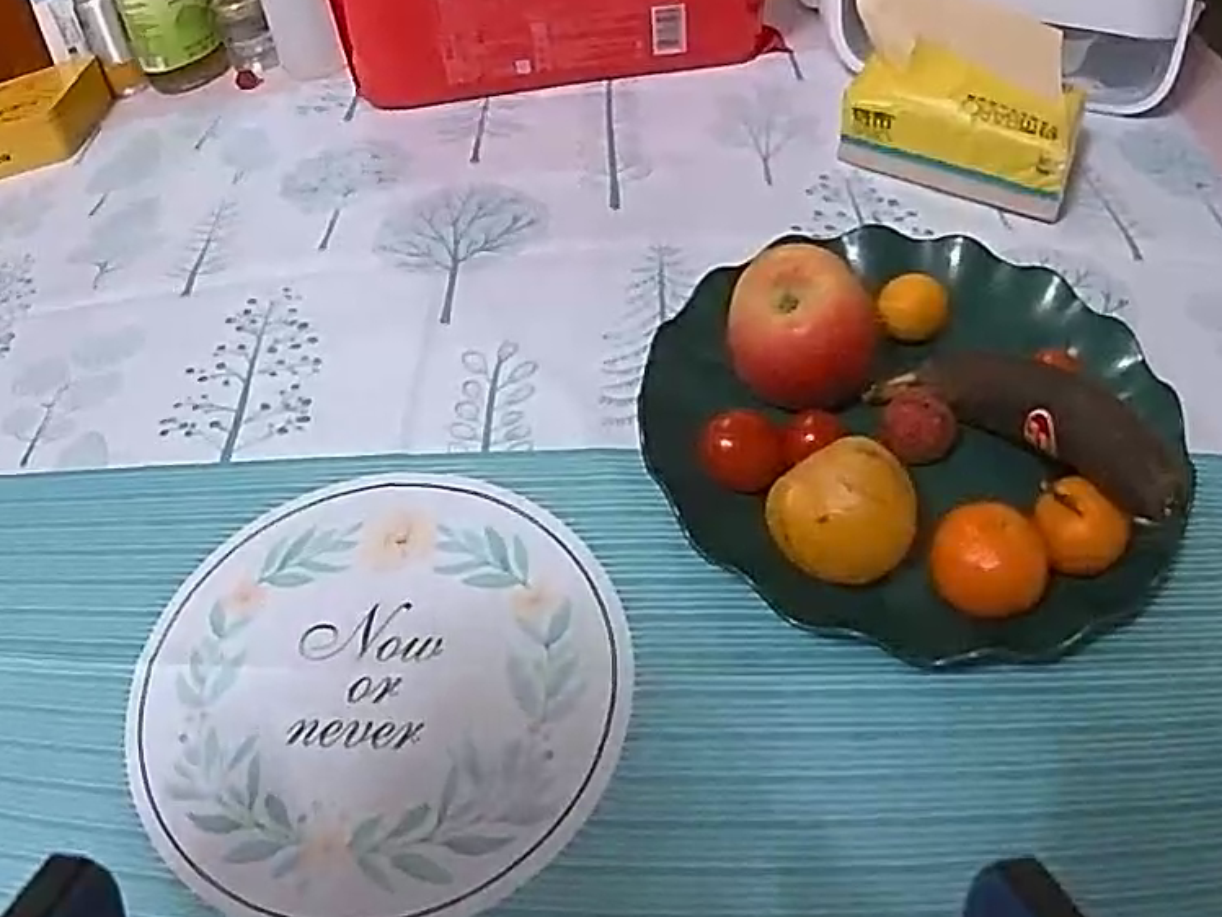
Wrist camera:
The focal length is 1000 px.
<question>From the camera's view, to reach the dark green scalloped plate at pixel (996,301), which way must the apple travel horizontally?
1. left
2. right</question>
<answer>2</answer>
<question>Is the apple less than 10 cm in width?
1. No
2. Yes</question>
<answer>2</answer>
